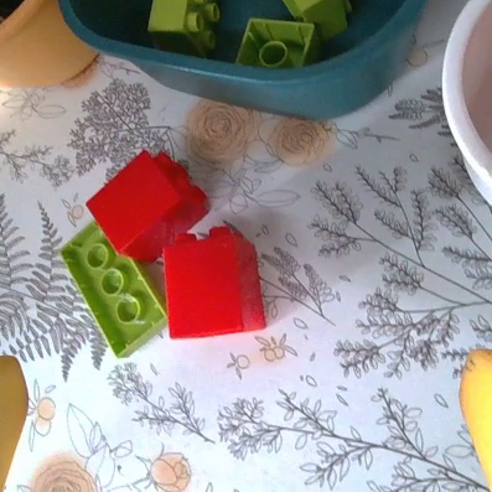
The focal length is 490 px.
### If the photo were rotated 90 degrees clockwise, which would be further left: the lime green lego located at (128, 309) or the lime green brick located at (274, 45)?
the lime green lego

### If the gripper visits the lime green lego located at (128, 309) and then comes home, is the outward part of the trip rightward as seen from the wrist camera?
no

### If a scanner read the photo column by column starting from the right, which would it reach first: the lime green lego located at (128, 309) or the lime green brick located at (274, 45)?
the lime green brick

